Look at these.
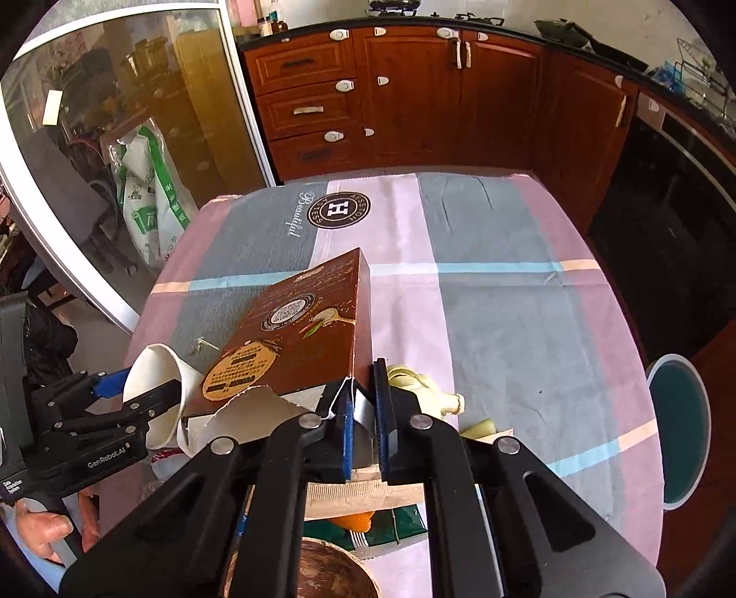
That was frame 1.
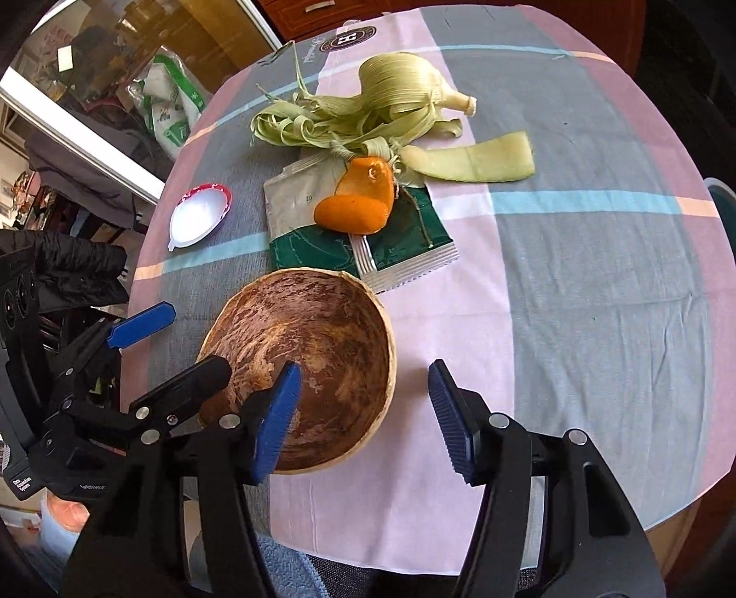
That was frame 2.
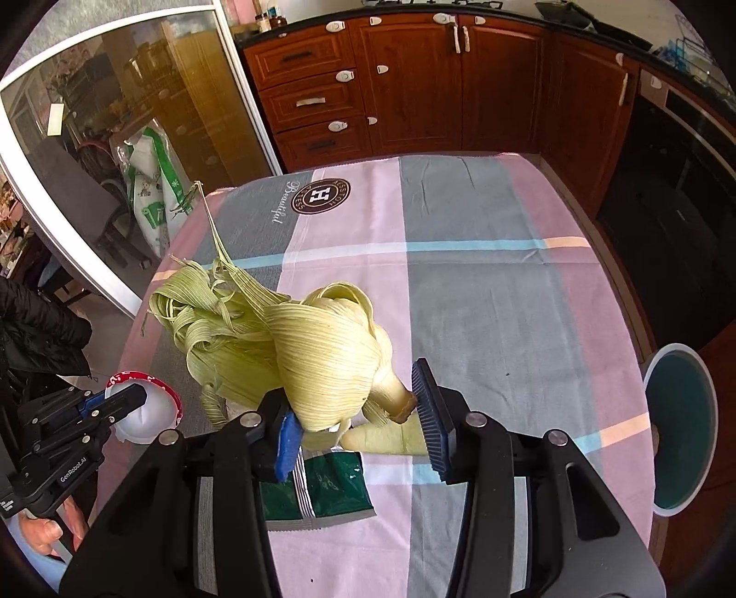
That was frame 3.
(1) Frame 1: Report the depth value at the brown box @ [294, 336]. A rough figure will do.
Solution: about 6 in
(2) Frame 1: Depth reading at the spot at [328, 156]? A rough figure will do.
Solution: about 44 in
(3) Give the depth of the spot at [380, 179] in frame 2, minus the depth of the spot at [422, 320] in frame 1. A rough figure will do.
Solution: -4 in
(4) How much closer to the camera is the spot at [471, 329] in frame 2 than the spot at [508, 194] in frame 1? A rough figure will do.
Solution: 9 in
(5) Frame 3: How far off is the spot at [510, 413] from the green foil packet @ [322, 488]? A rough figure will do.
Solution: about 6 in
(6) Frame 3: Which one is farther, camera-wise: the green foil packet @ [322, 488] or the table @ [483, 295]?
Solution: the table
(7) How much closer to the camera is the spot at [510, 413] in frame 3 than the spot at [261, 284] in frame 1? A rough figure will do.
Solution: 4 in
